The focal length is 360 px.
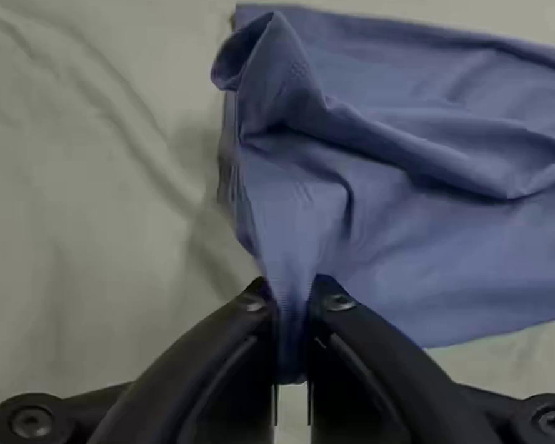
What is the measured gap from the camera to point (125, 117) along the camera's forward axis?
20.1cm

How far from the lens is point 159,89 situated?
0.696ft

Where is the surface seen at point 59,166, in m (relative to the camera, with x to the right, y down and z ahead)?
(-0.128, -0.026, 0.184)

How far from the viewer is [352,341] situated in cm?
8.2

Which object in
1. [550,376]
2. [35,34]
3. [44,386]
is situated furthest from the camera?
[35,34]

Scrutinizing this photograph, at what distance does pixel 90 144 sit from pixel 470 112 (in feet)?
0.786

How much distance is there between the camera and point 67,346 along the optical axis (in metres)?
0.156

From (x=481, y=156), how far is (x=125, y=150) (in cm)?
21.6

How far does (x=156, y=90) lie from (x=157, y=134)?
0.034 meters

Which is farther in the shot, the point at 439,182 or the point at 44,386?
the point at 439,182

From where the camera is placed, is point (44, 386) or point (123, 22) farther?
point (123, 22)

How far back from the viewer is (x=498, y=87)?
23.8cm

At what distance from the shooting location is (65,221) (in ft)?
0.576

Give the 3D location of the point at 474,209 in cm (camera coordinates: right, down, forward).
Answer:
(11.3, -0.2, 18.7)

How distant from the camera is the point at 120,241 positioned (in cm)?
17.9

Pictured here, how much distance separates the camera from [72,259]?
0.170 metres

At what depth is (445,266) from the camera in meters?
0.172

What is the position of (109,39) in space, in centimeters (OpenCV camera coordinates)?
(-12.8, -12.8, 22.0)

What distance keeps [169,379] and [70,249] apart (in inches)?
5.18

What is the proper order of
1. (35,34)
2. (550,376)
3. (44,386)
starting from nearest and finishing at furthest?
1. (44,386)
2. (550,376)
3. (35,34)

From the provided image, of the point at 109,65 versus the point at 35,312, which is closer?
the point at 35,312

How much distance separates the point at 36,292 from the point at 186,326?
0.081 metres

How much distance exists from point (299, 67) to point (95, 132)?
132mm
